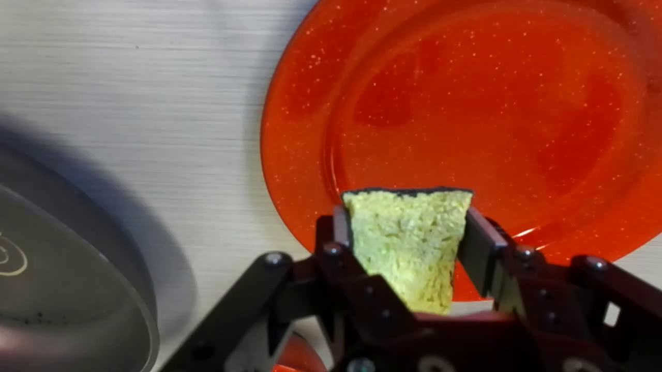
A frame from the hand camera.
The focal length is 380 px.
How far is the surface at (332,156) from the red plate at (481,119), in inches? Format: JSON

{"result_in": 3.5}

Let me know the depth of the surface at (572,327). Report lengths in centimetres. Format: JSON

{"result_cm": 8.7}

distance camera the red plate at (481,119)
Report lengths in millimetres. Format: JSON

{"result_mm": 221}

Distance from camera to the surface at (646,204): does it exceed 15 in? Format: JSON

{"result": false}

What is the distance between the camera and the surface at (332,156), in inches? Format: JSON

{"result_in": 9.1}

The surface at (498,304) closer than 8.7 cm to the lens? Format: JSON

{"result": false}

